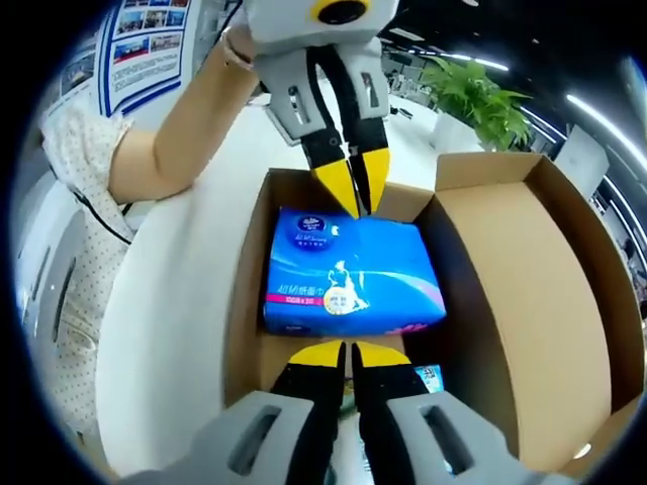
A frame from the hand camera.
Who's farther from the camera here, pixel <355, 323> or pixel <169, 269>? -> pixel <169, 269>
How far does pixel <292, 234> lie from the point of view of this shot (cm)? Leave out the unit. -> 15.3
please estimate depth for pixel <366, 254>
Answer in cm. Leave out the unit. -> 15.9
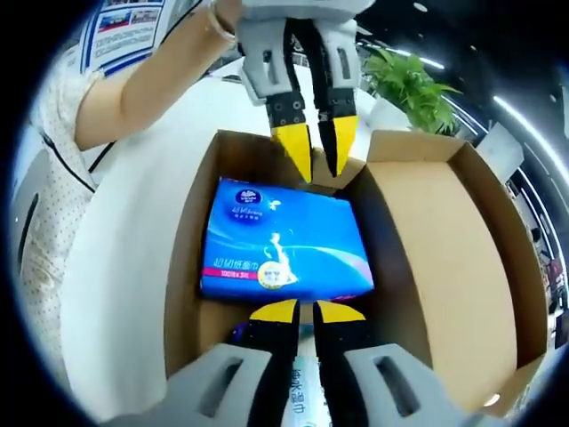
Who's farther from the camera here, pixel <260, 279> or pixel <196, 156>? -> pixel <196, 156>
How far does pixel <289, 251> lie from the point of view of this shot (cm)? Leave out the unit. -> 12.9
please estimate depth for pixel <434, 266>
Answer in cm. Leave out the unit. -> 11.5
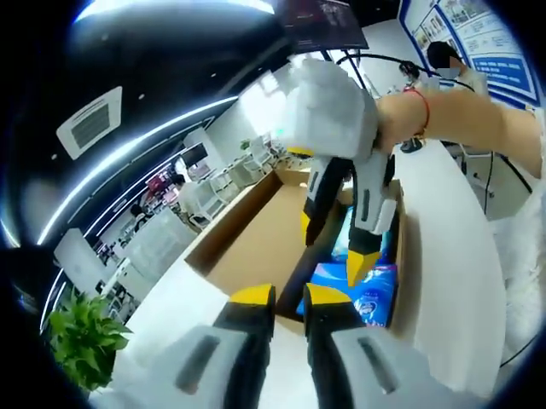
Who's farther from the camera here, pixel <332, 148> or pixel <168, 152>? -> pixel <168, 152>
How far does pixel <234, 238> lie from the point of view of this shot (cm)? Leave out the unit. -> 32.3
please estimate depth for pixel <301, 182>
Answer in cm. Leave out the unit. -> 42.1
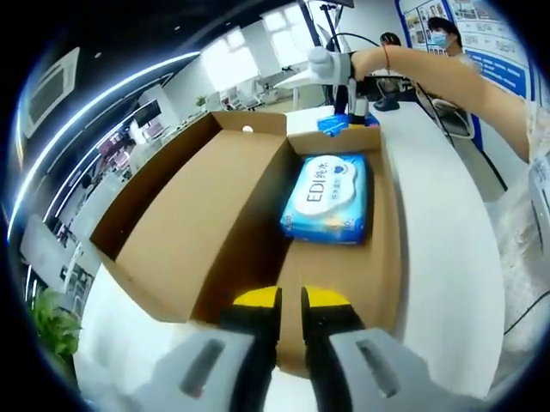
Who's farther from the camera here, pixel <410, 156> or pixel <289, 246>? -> pixel <410, 156>
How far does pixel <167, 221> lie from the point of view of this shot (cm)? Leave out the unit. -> 17.9
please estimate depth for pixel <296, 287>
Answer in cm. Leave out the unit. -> 20.3
